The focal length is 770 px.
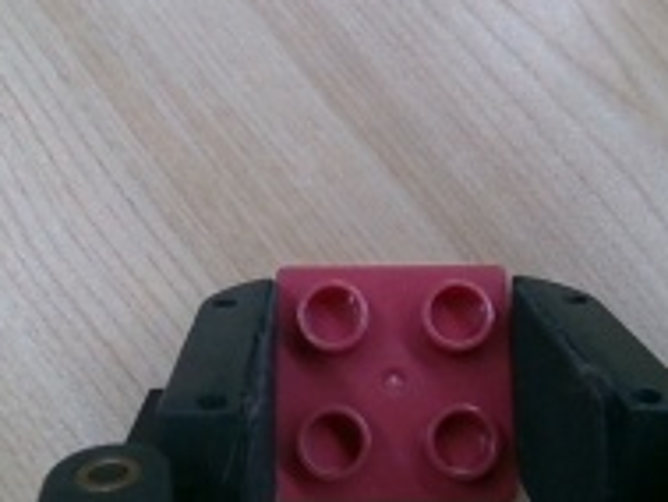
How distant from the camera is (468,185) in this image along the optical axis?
0.12m

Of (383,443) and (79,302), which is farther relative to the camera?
(79,302)

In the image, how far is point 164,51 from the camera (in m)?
0.12

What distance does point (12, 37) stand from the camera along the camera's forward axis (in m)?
0.12

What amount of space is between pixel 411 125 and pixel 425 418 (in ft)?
0.17

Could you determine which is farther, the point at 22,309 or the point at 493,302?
the point at 22,309

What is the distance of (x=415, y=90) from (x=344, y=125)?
1.3cm

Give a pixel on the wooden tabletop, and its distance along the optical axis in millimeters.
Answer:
(641, 90), 123 millimeters

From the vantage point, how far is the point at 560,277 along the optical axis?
11.4cm

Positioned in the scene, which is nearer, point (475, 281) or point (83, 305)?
point (475, 281)

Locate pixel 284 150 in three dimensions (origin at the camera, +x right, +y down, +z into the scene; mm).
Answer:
(-8, -15, 119)

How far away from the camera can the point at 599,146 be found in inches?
4.72

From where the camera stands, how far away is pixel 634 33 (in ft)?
0.41

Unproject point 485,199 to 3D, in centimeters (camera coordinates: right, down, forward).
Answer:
(2.3, -0.8, 11.8)

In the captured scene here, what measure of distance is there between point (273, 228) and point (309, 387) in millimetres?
35

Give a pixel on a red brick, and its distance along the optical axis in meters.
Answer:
[394, 387], 0.088 meters

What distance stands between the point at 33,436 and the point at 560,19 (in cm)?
10.3

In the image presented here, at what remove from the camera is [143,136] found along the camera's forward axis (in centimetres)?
12.0

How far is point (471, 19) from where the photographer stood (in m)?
0.13
